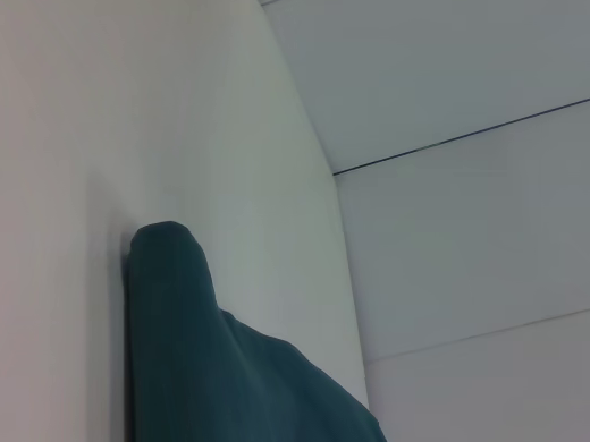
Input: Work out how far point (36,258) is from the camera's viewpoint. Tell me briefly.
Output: Point (36,258) lies at roughly 27.9 centimetres from the camera.
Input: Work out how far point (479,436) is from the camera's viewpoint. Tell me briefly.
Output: Point (479,436) lies at roughly 87.6 centimetres from the camera.
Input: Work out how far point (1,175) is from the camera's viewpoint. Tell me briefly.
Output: Point (1,175) lies at roughly 27.2 centimetres from the camera.
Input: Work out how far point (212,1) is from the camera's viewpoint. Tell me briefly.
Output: Point (212,1) lies at roughly 69.8 centimetres from the camera.
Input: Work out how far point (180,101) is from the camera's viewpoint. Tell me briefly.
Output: Point (180,101) lies at roughly 51.5 centimetres from the camera.
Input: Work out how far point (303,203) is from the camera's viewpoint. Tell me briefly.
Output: Point (303,203) lies at roughly 88.1 centimetres from the camera.
